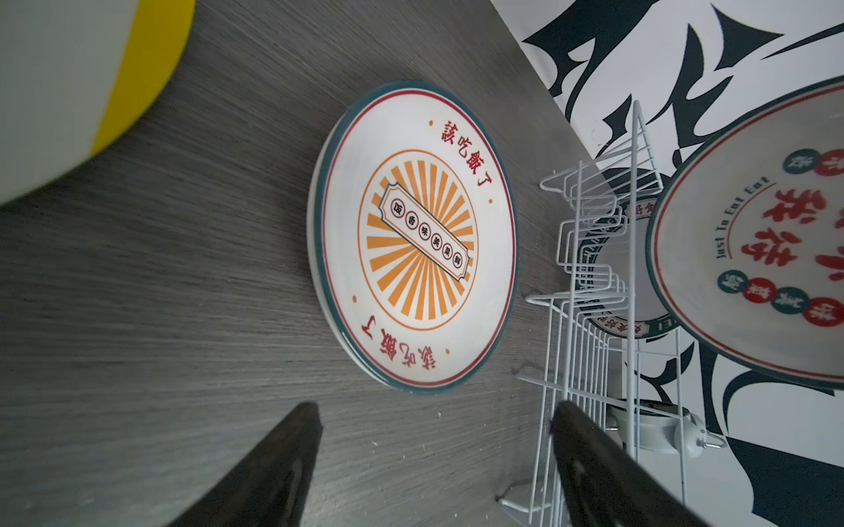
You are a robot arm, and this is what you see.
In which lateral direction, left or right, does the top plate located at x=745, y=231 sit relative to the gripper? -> right
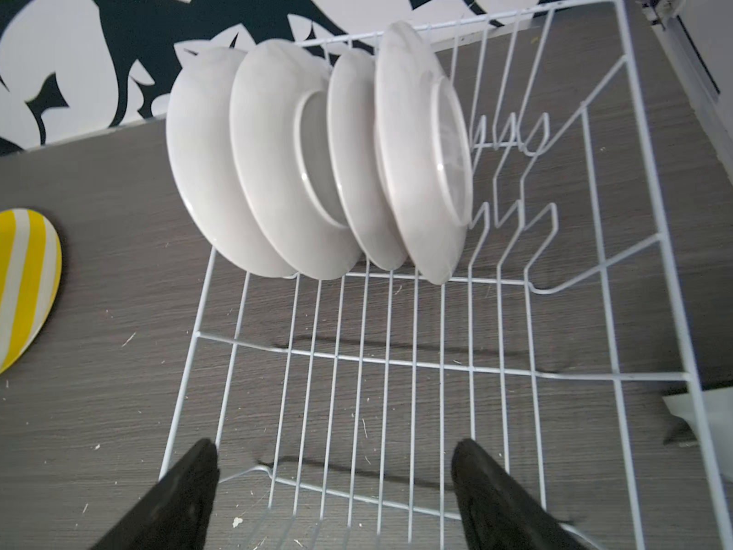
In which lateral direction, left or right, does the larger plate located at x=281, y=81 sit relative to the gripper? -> left
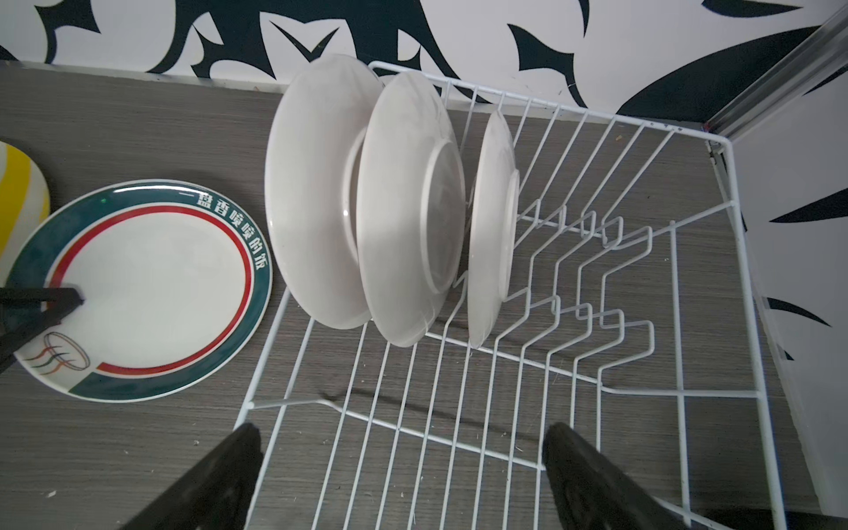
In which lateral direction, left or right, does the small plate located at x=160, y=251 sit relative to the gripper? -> left
